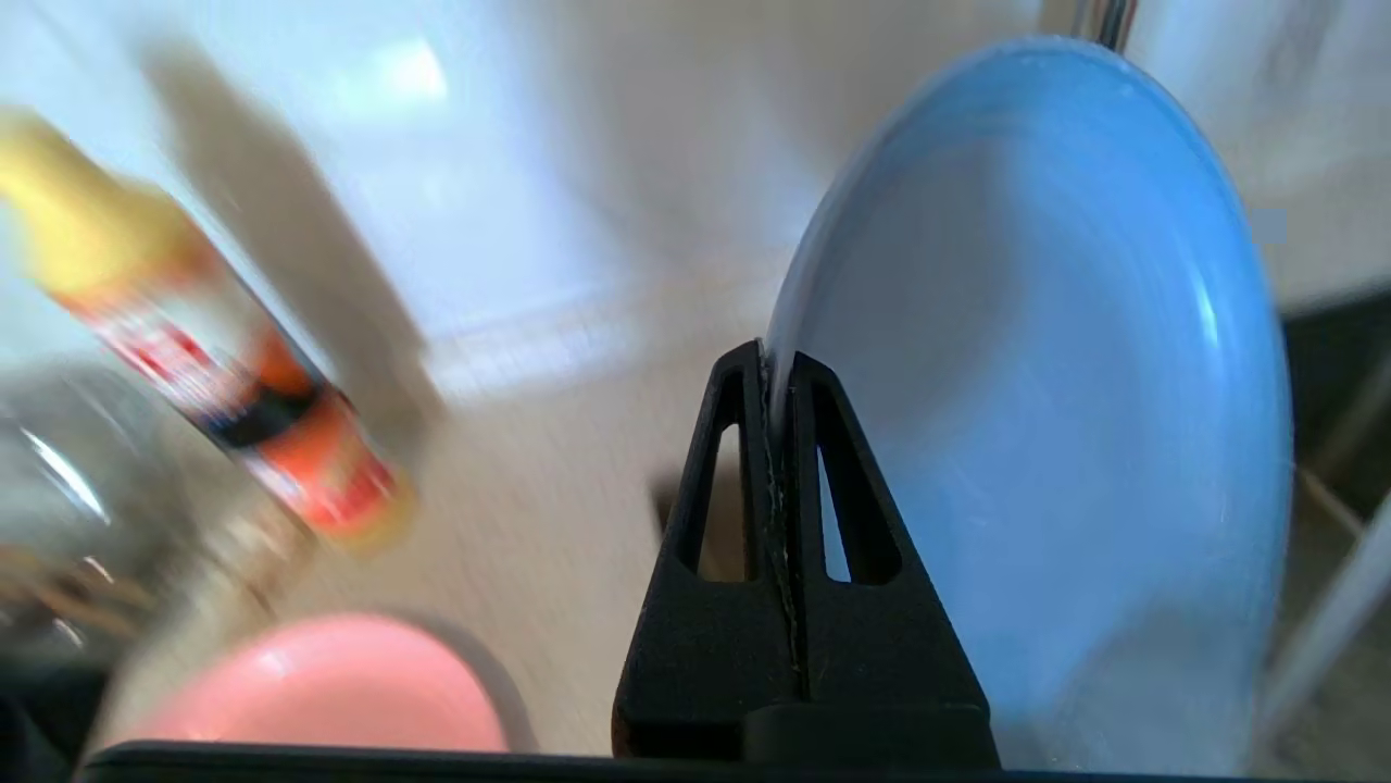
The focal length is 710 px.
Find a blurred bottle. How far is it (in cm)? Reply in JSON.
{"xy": [217, 336], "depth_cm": 29.0}
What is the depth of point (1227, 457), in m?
0.207
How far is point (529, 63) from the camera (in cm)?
33.8
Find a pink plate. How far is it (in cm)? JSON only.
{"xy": [326, 686], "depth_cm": 33.3}
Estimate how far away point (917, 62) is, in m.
0.372
